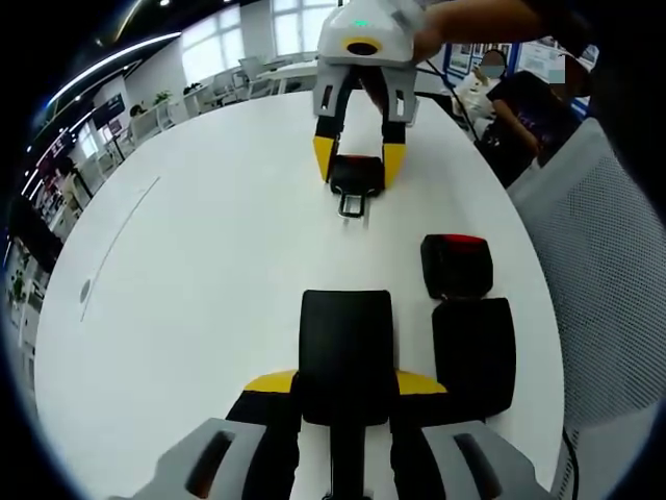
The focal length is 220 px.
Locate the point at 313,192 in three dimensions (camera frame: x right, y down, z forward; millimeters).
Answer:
(-30, -76, 218)

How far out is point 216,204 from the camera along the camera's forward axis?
21.7 centimetres

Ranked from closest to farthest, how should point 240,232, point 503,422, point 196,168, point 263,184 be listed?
point 503,422
point 240,232
point 263,184
point 196,168

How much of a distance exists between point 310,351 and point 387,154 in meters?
0.185

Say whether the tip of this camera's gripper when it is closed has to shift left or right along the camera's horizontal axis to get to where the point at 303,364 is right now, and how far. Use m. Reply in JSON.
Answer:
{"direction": "left", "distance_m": 0.024}

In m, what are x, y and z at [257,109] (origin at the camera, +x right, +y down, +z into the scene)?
(-0.211, -0.386, 0.419)

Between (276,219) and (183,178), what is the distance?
8.52 inches

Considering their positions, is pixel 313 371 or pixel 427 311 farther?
pixel 427 311

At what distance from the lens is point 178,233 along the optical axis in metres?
0.197

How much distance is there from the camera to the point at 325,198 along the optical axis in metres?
0.213

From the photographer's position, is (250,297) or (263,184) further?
(263,184)

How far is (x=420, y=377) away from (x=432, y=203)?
175 mm

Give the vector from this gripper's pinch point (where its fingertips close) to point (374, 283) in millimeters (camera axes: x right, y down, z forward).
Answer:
(20, -45, 48)

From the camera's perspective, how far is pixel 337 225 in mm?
193

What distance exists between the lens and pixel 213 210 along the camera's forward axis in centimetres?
21.2

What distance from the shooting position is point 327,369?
10.3cm

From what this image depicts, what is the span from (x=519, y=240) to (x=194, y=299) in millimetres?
326

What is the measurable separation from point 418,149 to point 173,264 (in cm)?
33.7

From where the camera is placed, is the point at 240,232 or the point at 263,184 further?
the point at 263,184

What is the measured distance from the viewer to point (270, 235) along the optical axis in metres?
0.189

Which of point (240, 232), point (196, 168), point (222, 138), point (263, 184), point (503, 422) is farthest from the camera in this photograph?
point (222, 138)

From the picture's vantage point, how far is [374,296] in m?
0.123

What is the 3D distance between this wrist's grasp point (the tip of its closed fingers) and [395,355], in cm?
3.7

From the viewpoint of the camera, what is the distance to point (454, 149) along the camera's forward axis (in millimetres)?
279

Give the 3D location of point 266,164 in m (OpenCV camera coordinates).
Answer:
(-0.099, -0.133, 0.255)

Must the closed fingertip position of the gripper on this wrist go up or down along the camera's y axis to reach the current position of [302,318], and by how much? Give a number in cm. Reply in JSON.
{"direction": "up", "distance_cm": 3.0}
